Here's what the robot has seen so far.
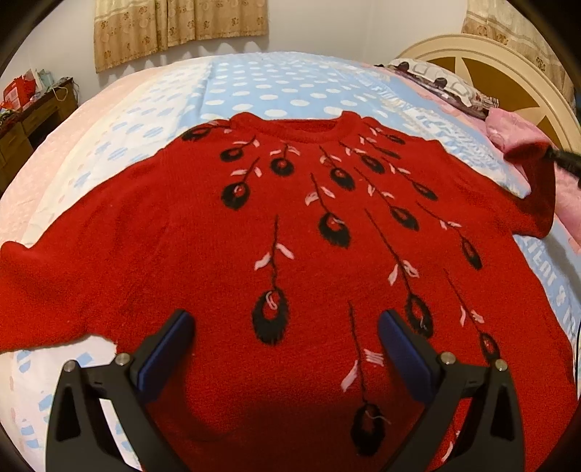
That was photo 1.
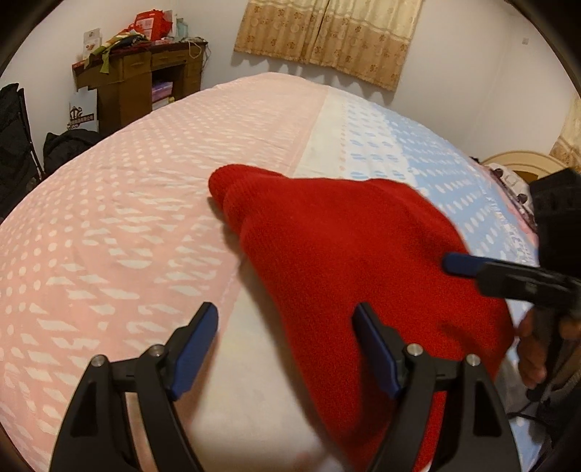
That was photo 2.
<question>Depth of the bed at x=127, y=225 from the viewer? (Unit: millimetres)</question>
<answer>150mm</answer>
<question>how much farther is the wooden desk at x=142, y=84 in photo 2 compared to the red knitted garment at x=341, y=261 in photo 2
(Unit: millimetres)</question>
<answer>860mm</answer>
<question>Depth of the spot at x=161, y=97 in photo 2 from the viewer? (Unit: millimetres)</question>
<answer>1327mm</answer>
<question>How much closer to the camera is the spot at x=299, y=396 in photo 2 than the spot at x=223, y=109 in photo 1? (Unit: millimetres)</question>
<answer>153mm</answer>
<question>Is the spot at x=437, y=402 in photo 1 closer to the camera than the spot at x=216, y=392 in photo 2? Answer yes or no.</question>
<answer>Yes</answer>
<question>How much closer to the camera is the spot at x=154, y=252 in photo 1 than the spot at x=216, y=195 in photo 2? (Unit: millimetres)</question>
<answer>54mm</answer>
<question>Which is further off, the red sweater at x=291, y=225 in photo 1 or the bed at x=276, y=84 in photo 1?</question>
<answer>The bed</answer>
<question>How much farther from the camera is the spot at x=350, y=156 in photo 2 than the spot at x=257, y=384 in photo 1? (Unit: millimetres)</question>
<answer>203mm</answer>
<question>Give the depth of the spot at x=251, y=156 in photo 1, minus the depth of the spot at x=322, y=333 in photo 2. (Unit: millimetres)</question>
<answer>78mm</answer>
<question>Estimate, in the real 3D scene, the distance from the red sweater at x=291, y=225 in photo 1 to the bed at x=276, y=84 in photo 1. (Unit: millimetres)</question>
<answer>361mm</answer>
